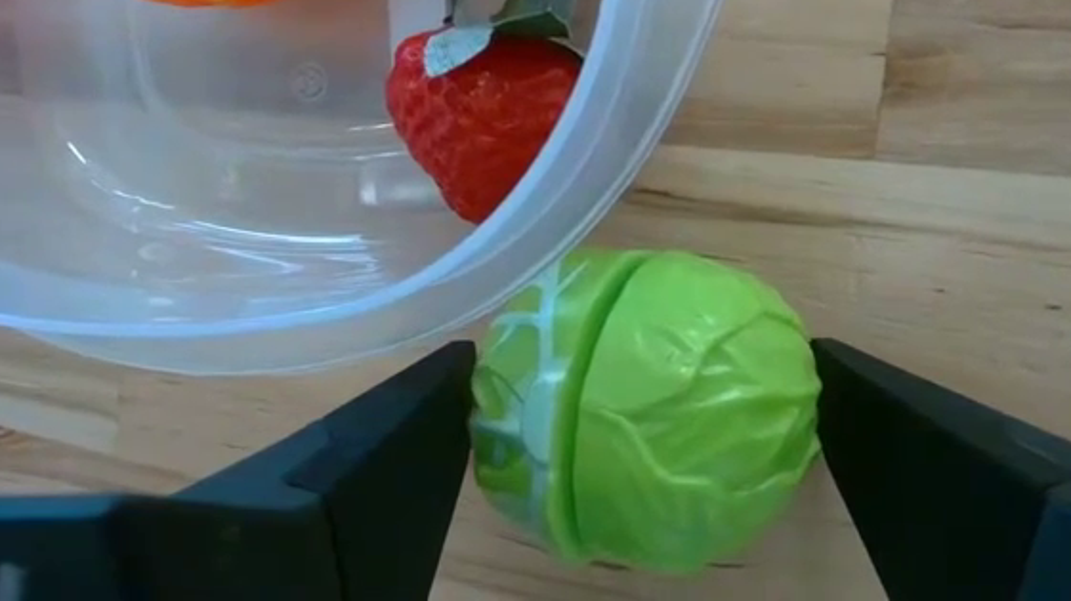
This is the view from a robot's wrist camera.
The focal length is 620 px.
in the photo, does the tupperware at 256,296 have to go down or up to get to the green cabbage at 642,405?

down

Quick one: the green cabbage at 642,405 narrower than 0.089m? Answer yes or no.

yes

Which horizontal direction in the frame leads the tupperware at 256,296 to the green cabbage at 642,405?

right

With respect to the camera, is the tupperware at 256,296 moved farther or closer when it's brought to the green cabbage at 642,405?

closer

